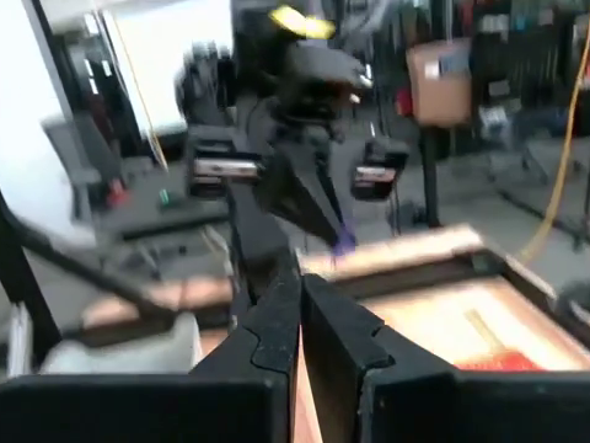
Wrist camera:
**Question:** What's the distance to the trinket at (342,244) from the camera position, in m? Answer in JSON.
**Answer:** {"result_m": 0.27}

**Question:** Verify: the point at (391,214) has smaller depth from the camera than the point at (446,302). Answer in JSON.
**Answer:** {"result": false}

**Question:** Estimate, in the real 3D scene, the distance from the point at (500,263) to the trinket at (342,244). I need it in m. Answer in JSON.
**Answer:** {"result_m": 0.47}

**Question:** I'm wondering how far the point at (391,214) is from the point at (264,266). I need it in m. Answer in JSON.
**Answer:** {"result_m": 2.44}

